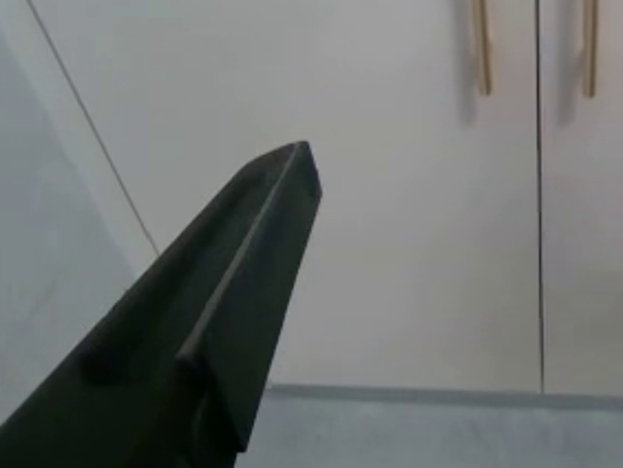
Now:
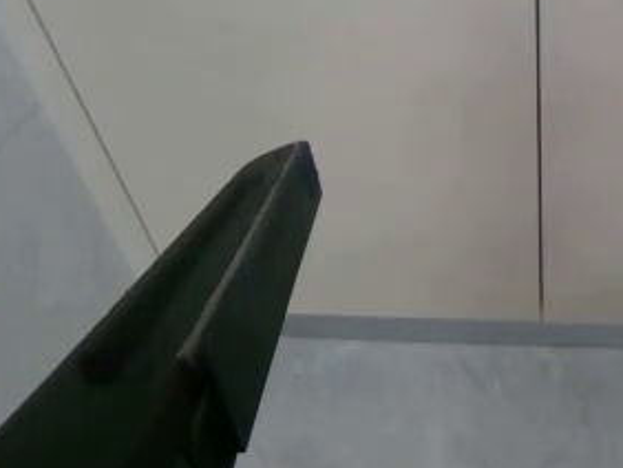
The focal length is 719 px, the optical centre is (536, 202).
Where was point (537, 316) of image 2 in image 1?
[538, 388]
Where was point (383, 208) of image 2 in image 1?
[401, 303]
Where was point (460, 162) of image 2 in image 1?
[470, 267]
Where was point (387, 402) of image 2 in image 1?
[403, 462]
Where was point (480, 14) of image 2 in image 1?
[488, 155]
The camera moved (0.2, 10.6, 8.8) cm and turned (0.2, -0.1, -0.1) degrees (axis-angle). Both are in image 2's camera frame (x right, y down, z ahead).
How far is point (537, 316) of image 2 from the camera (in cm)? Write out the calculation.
In image 1: (538, 388)
Lens distortion: small
Without the rotation = (538, 388) rotated by (-0.2, 0.1, 0.1) degrees = (539, 391)
Disparity in y = 391 - 316 = 75 px
Pixels from centre = 391 - 202 = 189 px
Depth = (focal length * move down - pixels from centre * move ahead) / disparity = (719 * 10.6 - 189 * 8.8) / 75 = (7621.4 - 1663.2) / 75 = 5958.2 / 75 = 79.4 cm
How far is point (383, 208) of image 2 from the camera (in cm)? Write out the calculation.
In image 1: (401, 303)
Lens distortion: small
Without the rotation = (401, 303) rotated by (-0.2, 0.1, 0.1) degrees = (402, 305)
Disparity in y = 305 - 208 = 97 px
Pixels from centre = 305 - 202 = 103 px
Depth = (focal length * move down - pixels from centre * move ahead) / disparity = (719 * 10.6 - 103 * 8.8) / 97 = (7621.4 - 906.4) / 97 = 6715 / 97 = 69.2 cm
